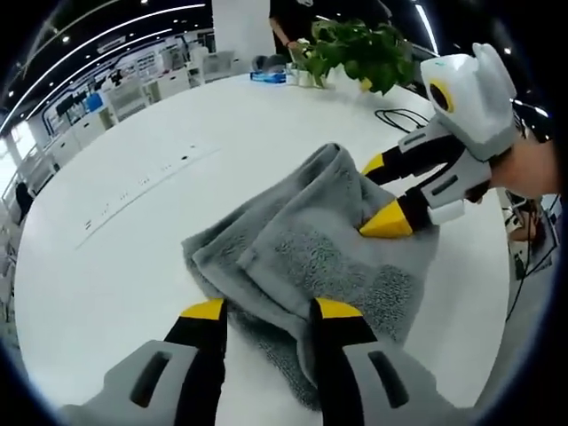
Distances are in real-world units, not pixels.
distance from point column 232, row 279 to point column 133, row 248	14.2cm
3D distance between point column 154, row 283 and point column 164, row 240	4.9cm
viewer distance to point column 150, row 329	11.7cm
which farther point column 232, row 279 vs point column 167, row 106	point column 167, row 106
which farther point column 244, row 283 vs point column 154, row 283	point column 154, row 283
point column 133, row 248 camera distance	16.8cm
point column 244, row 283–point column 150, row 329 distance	10.8cm
